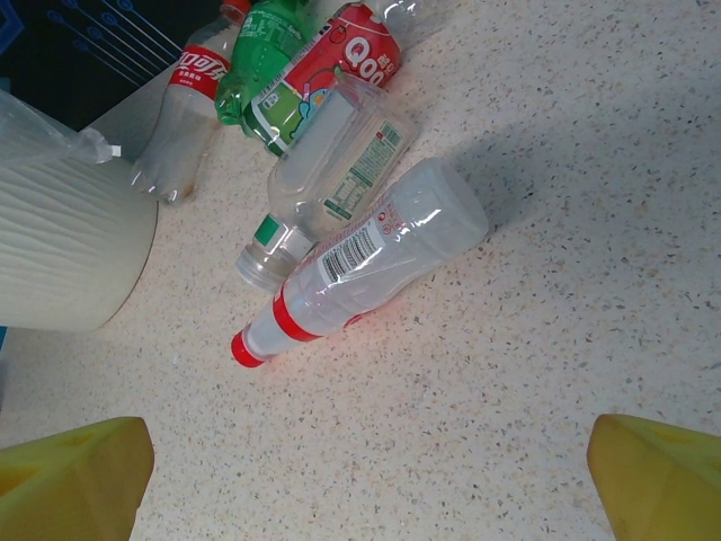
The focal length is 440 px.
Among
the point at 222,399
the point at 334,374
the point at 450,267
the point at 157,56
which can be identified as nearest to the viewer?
the point at 450,267

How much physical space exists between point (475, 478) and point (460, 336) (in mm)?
77

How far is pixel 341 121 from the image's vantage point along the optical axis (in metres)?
0.299

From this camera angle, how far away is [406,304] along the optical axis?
0.289 metres

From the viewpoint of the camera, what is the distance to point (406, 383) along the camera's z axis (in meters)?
0.272

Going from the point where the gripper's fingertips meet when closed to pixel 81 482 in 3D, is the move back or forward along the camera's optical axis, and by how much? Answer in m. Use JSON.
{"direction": "back", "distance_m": 0.021}

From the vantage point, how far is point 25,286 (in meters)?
0.421

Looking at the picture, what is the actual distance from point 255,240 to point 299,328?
79mm

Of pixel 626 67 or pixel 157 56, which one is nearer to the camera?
pixel 626 67

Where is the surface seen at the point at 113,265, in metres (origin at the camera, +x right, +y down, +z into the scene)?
(-0.264, -0.010, 0.465)

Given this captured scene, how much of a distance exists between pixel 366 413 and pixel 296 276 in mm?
98

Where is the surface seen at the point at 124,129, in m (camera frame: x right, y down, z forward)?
(-0.348, -0.214, 0.640)

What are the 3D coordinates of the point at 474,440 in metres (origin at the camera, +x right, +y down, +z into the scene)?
(0.061, 0.090, 0.240)

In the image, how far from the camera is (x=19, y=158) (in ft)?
1.271

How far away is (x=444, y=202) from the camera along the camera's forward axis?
0.731ft

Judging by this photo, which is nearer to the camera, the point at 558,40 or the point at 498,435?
the point at 498,435

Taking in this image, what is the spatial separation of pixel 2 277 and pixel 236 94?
0.897ft

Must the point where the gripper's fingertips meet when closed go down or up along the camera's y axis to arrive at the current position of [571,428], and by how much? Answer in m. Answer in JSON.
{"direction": "down", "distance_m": 0.041}

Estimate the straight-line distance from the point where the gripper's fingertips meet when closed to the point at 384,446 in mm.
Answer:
189

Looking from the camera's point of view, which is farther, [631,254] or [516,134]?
[516,134]

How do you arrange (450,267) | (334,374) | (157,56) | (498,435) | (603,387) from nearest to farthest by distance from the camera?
(603,387) → (498,435) → (450,267) → (334,374) → (157,56)

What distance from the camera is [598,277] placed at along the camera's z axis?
0.228 m

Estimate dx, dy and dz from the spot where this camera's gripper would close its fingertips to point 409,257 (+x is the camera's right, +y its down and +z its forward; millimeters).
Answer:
(24, -44, 147)

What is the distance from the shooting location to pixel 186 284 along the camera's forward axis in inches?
17.17

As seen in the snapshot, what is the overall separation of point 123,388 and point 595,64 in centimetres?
49.1

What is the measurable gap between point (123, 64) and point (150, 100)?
6.3 centimetres

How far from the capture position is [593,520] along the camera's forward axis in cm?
20.0
